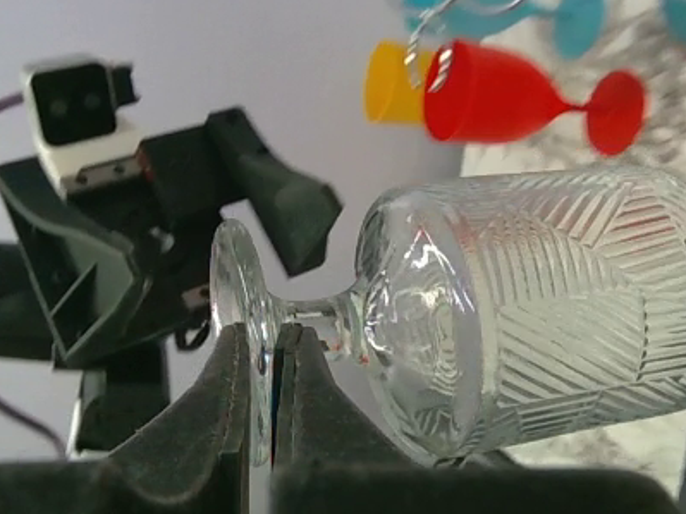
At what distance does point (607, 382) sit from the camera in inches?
6.05

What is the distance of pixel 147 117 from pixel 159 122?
0.049 ft

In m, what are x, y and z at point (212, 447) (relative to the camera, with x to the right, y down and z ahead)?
(-0.016, 0.023, 0.080)

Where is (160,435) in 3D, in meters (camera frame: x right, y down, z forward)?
(-0.023, 0.023, 0.084)

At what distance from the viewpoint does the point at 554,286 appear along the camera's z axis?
0.494ft

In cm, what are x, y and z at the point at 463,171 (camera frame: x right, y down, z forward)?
(14.8, -10.7, 84.4)

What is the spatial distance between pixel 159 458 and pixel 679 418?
1.738ft

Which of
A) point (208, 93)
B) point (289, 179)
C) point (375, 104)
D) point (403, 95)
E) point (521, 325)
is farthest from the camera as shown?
point (208, 93)

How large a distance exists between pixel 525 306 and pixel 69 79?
28.4cm

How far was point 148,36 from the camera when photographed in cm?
75.4

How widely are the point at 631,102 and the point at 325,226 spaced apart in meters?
0.400

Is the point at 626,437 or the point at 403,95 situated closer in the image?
the point at 626,437

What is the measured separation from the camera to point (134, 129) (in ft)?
1.232

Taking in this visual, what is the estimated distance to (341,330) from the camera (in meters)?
0.171

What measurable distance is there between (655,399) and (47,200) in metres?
0.259

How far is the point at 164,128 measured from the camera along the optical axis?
77.9 cm

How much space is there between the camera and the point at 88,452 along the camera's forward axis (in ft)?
1.418

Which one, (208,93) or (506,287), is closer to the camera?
(506,287)

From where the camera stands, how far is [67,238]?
289mm

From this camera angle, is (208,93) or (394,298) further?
(208,93)

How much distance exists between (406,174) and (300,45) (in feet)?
0.701

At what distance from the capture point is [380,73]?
694mm

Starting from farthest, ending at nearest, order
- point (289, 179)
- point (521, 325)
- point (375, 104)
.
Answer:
point (375, 104)
point (289, 179)
point (521, 325)
